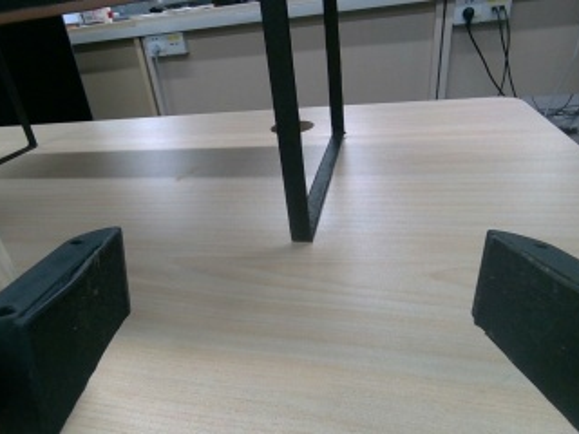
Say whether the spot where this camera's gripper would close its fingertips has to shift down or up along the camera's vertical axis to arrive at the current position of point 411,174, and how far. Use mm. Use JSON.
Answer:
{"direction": "up", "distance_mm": 47}

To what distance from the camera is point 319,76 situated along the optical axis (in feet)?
4.919

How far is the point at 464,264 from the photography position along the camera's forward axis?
24.4 centimetres

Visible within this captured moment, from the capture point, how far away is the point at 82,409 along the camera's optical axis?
17.0cm

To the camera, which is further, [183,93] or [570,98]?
[183,93]

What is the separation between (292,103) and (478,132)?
28.0cm

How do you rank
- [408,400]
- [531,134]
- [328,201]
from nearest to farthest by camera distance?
[408,400], [328,201], [531,134]

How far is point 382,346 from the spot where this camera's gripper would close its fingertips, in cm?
10.7

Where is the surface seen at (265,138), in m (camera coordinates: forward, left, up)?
(0.489, 0.031, 0.098)

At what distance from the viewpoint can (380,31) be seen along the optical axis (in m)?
1.391

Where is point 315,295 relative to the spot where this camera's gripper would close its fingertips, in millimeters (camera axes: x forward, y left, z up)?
(117, -14, -37)

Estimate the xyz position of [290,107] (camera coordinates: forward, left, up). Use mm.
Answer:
(246, 0, 68)

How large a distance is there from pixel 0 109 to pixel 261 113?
1009 millimetres

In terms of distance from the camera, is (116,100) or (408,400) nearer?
(408,400)

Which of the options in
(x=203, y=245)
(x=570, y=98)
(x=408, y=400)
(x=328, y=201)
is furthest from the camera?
(x=570, y=98)

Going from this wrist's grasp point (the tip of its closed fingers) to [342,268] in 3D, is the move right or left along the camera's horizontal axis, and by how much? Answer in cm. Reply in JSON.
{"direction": "right", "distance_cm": 3.2}

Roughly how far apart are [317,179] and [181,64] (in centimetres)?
142.7

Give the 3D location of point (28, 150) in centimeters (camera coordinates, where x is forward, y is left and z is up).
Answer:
(54.0, 37.8, 9.6)

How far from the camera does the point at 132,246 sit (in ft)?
0.954

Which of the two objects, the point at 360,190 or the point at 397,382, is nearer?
the point at 397,382

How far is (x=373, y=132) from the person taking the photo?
0.471 meters

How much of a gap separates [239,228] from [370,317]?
0.129 m

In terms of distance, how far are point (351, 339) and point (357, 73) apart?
142.3cm

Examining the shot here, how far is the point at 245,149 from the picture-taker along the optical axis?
46.1 cm

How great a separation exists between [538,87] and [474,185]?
1.364m

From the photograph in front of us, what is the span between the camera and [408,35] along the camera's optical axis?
4.551 feet

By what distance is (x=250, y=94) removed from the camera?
1.586 m
